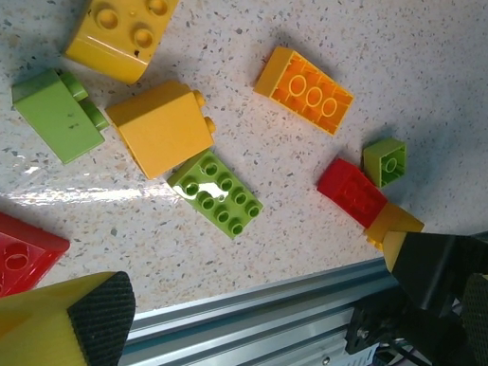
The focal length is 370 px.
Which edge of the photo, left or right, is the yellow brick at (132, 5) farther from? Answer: Right
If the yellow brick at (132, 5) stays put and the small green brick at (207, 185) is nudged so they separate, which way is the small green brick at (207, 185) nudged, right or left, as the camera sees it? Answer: Right
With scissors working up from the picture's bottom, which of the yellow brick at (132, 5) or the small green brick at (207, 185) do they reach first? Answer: The small green brick
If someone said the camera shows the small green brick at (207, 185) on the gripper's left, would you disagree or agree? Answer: Agree
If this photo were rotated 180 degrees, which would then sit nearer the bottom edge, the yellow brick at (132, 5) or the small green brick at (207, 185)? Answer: The yellow brick
